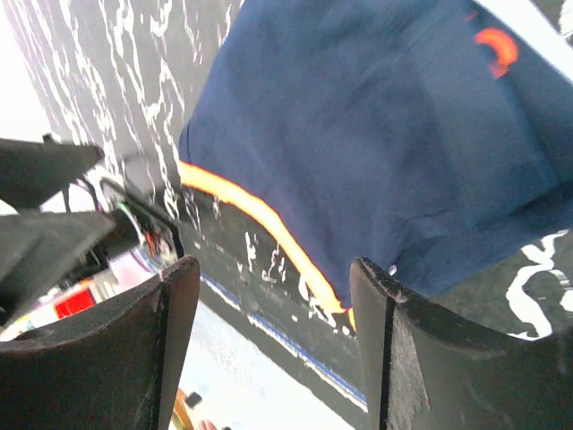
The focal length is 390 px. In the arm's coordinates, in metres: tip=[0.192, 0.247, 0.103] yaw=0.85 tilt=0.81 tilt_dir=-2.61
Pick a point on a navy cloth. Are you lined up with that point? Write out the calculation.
Navy cloth: at (420, 161)
Where the gripper would land if it went straight down: (379, 191)
Offset right in the picture ≈ 0.016 m
Offset up in the picture ≈ 0.022 m
Picture right, in the arm's axes = (cos(yaw), sin(yaw)) = (cos(0.85), sin(0.85)) = (0.660, 0.751)
Picture up, in the arm's axes = (-sin(yaw), cos(yaw)) = (-0.751, 0.660)
Move = offset right × picture right + offset up × picture up = 0.016 × (0.660, 0.751) + 0.022 × (-0.751, 0.660) = (-0.006, 0.027) m
Goal = tip + move = (0.192, 0.247) + (-0.006, 0.027) = (0.186, 0.274) m
Distance to move = √((-0.006)² + 0.027²) = 0.028 m
Lined up (within 0.02 m)? 0.028 ≥ 0.02, so no
